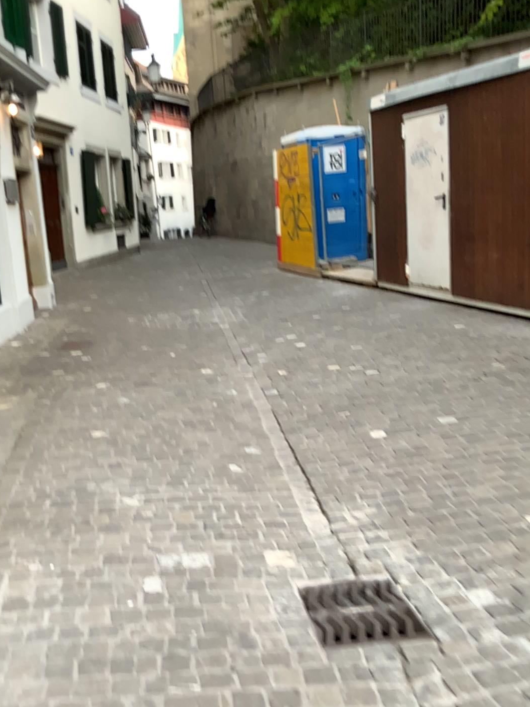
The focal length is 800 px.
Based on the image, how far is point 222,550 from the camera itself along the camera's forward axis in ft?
11.0

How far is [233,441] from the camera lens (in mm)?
4811

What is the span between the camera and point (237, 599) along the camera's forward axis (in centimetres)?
292

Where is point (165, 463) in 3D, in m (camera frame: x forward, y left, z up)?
(4.42, 0.55, -0.62)

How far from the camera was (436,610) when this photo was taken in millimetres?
2820

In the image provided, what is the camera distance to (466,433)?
4.73 m

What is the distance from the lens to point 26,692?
90.0 inches

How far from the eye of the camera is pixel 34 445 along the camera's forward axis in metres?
4.77

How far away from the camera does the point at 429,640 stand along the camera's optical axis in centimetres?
262

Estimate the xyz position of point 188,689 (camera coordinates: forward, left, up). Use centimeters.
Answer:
(233, 23, -100)

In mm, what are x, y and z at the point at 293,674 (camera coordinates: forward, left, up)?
(2426, -89, -992)

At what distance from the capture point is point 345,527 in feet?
11.8
